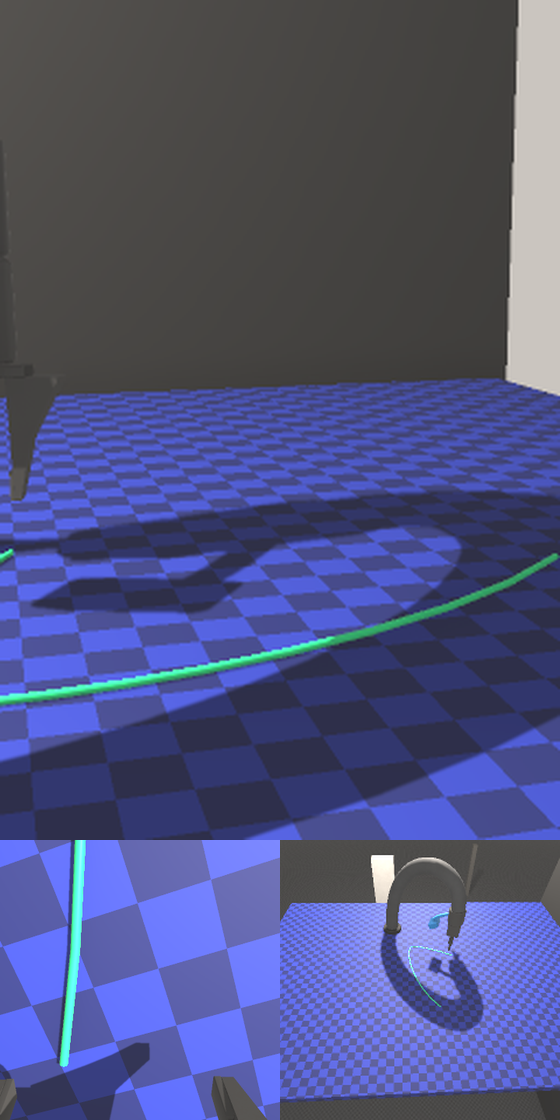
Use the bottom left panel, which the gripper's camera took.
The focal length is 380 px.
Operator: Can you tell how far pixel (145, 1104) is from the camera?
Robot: 16.5 centimeters
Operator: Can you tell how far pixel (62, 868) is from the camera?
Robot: 12.3 centimeters
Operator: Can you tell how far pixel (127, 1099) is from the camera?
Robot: 16.4 centimeters
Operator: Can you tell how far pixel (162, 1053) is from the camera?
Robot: 15.4 centimeters
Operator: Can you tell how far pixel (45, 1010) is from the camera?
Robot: 14.5 centimeters
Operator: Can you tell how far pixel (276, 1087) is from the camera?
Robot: 16.2 centimeters
